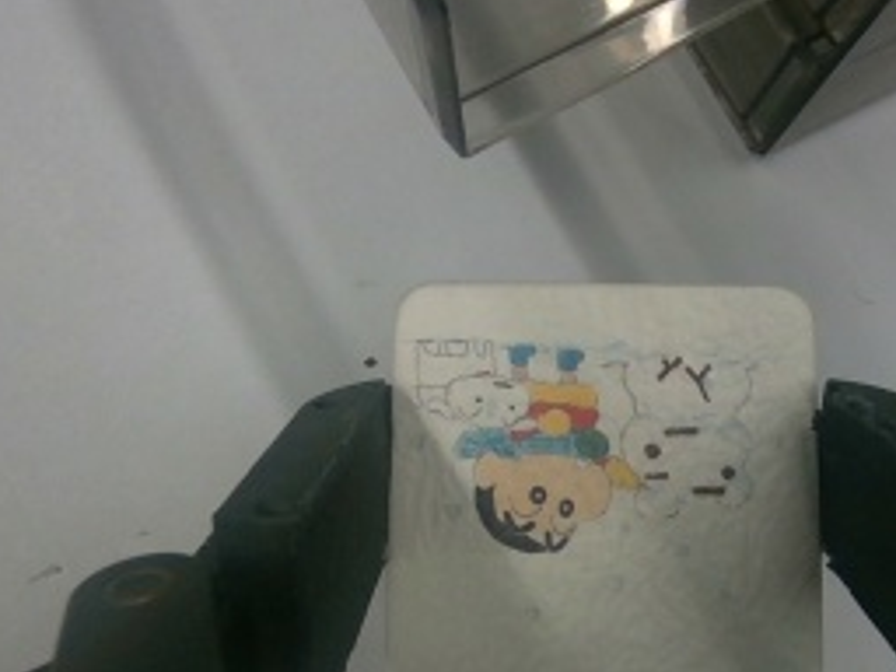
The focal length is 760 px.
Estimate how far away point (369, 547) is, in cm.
8.3
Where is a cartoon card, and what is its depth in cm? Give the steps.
Location: (603, 565)
Opposite edges: (393, 502), (813, 502)
Span in pixels = 813 - 393 = 420 px
Actual span: about 4.9 cm
Depth = focal length * actual span / span in pixels = 760 * 4.9 / 420 = 8.9 cm
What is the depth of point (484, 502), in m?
0.088
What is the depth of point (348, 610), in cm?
7.6
